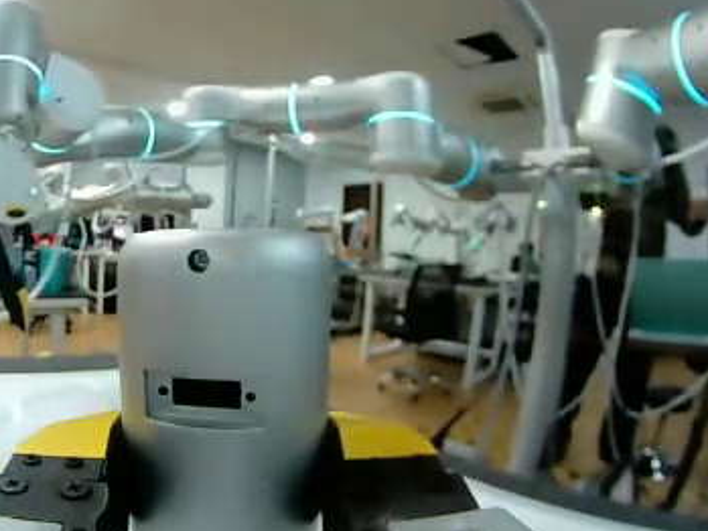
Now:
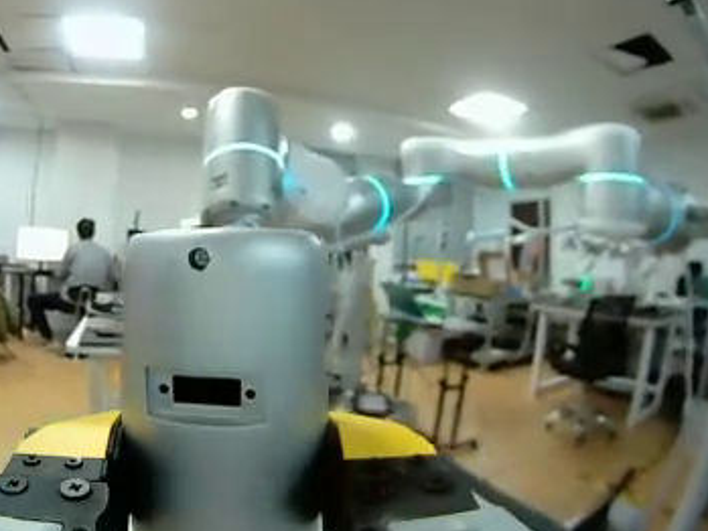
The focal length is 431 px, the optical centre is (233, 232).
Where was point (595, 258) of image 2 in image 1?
[423, 233]
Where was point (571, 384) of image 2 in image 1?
[404, 350]
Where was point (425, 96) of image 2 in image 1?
[261, 78]
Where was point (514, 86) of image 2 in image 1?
[351, 73]
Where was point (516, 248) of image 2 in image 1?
[346, 225]
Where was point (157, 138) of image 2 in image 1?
out of view
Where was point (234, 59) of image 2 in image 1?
[77, 31]
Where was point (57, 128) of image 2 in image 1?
out of view
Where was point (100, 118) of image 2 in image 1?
out of view
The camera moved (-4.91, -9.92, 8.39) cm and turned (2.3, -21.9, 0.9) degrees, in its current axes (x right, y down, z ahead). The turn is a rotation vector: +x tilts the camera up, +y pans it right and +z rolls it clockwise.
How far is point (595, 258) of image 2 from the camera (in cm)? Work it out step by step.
In image 1: (423, 233)
Lens distortion: too large to triangulate
Estimated depth ≈ 258.2 cm
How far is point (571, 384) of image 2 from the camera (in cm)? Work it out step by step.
In image 1: (404, 350)
Lens distortion: too large to triangulate
Estimated depth ≈ 271.7 cm
